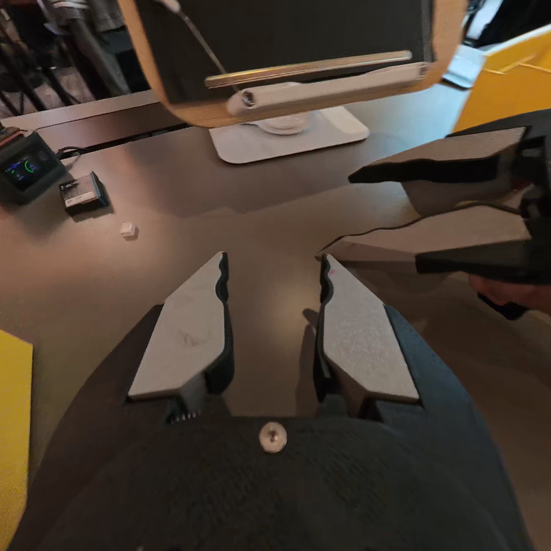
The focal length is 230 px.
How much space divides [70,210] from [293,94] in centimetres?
25.6

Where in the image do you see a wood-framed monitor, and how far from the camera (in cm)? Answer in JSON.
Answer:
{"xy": [283, 36], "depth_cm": 20.4}

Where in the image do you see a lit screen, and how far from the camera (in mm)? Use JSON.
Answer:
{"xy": [25, 173], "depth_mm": 254}

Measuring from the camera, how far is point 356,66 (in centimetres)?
22.9

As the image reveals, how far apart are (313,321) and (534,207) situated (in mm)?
137

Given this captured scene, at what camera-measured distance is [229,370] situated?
0.253 feet

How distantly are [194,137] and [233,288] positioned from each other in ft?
0.897

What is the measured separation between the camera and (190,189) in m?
0.280

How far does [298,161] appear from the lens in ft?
1.018

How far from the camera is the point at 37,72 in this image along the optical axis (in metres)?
2.151

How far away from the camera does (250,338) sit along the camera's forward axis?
0.180 metres

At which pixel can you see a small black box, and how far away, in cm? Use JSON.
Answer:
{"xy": [83, 193], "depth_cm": 25.7}

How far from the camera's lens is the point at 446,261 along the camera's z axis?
107mm

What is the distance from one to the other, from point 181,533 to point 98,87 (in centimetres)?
216.7

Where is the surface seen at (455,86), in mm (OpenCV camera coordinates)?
(347, -364, 444)

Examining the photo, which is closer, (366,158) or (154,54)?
(154,54)

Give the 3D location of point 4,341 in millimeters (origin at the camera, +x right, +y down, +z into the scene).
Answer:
(-177, 43, 151)

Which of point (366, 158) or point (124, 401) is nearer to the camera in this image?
point (124, 401)

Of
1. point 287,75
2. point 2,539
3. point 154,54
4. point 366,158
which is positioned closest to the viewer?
point 2,539

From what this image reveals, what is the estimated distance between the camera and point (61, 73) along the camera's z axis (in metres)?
2.480

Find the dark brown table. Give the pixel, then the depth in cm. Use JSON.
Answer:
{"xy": [268, 193], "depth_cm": 27.4}
